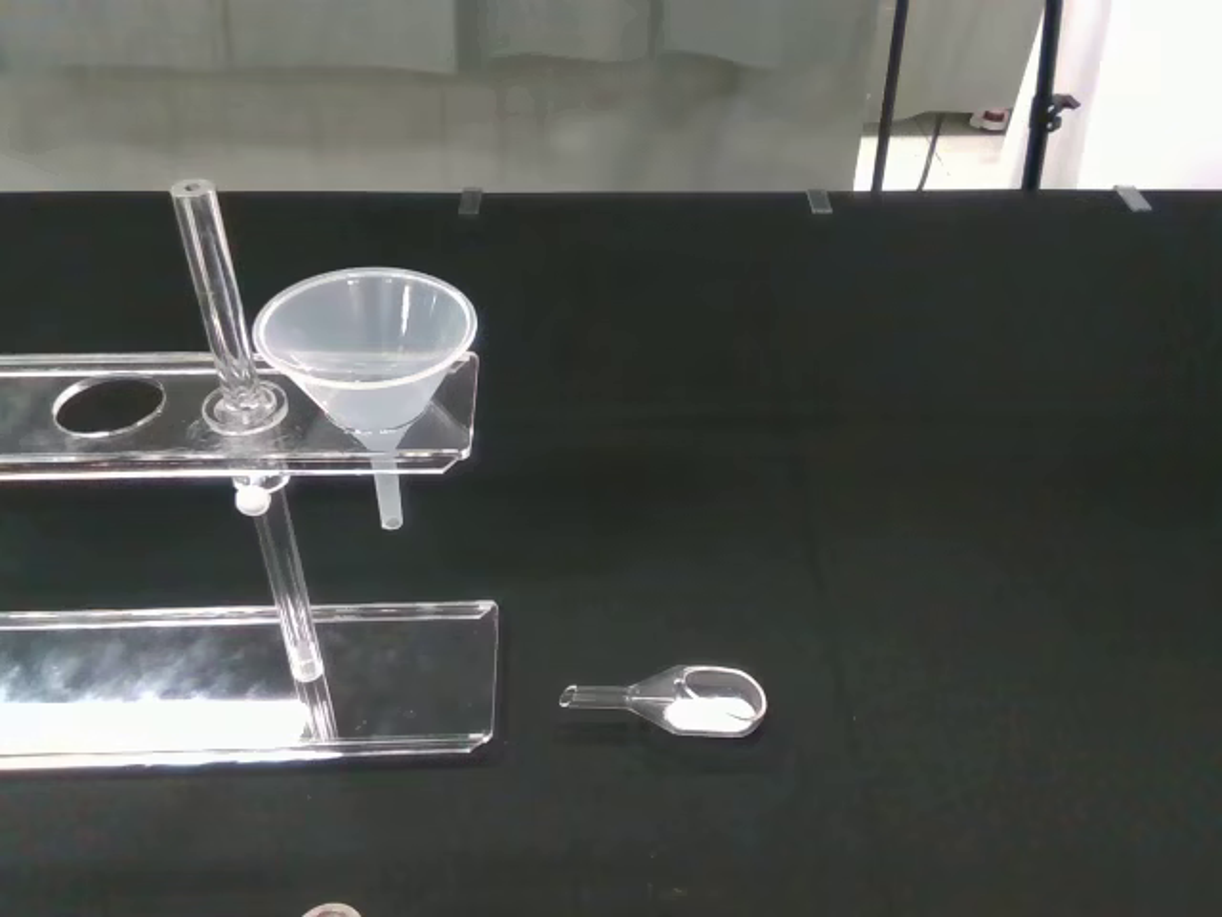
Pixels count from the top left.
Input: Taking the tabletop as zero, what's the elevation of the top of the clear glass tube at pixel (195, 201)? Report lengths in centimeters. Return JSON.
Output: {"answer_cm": 28}
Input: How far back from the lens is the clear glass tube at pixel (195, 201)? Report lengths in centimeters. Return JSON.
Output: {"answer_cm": 46}
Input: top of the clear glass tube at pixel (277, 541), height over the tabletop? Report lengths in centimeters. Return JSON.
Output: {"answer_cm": 13}
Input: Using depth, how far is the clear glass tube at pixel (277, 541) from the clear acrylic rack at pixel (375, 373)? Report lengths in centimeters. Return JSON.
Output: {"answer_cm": 11}
